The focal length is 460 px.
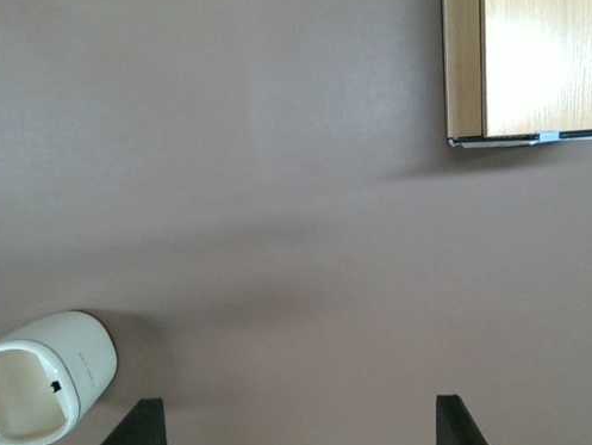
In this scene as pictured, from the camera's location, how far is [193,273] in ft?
2.118

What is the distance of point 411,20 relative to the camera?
22.73 inches

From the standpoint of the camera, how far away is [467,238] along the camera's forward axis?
24.09 inches

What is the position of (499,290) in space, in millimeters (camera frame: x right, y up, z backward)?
(286, -95, -620)

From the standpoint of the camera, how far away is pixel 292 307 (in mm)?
643

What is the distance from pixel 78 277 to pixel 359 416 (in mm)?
446

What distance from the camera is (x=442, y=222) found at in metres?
0.611

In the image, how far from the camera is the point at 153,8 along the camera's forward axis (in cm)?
59.8

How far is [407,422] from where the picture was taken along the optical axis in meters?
0.659

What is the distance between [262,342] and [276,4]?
0.452m

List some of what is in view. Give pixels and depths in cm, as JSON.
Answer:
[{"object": "trash can", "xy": [33, 395], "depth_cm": 57.7}]

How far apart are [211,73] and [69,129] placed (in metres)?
0.202

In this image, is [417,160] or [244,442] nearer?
[417,160]

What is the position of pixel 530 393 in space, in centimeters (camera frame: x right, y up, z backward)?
(34.5, -25.1, -63.9)

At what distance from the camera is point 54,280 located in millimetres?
661

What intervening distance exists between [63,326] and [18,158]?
0.231 metres

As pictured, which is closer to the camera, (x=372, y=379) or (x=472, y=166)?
(x=472, y=166)
